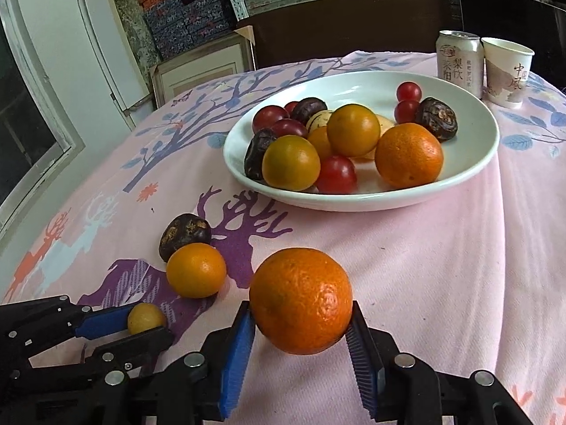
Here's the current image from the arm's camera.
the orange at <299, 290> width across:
39 mm.
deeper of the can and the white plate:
The can.
